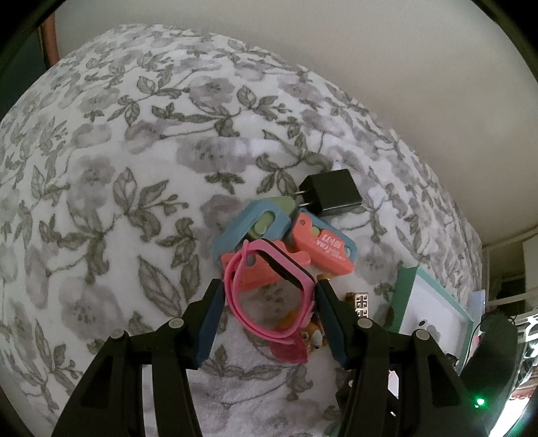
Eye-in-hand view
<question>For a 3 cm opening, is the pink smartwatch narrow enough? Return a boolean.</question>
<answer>false</answer>
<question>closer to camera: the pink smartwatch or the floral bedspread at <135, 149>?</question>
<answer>Weighing the pink smartwatch against the floral bedspread for camera distance, the nearer is the pink smartwatch.</answer>
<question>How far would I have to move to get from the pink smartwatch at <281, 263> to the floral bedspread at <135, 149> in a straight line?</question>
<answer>As the crow flies, the pink smartwatch at <281, 263> to the floral bedspread at <135, 149> is 18.0 cm.</answer>
